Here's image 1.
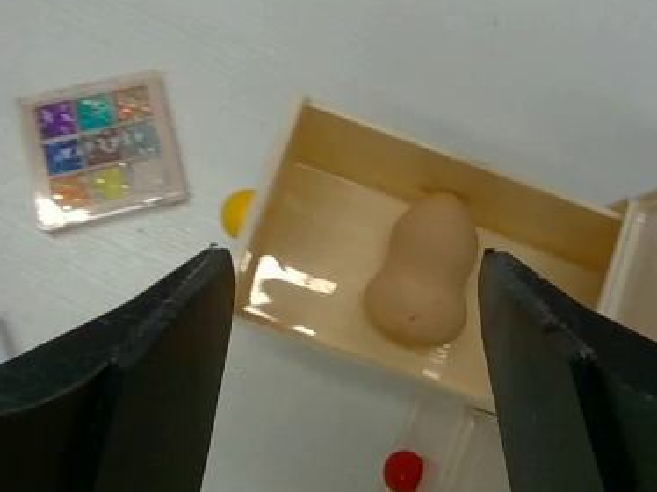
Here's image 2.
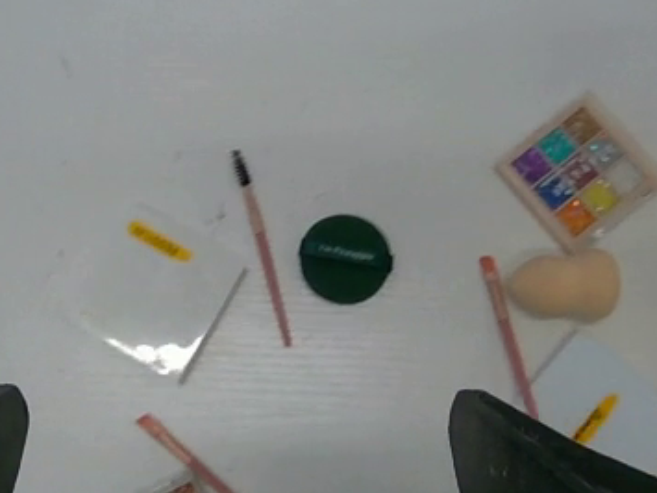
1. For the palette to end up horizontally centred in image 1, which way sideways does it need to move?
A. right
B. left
A
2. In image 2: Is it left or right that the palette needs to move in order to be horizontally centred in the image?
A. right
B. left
B
